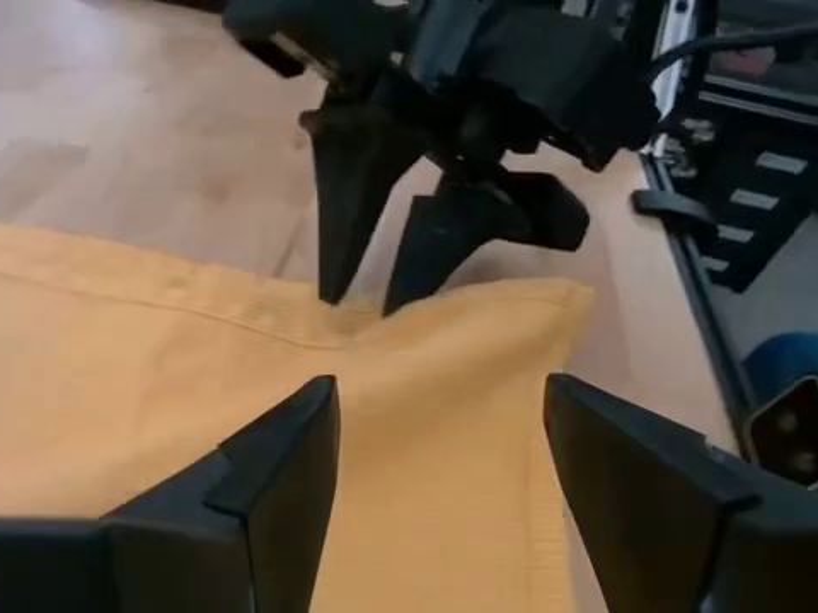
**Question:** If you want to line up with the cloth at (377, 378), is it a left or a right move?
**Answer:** left

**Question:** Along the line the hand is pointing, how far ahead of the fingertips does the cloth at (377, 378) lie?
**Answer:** 4.1 inches

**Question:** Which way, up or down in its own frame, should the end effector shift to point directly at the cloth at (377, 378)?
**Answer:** down

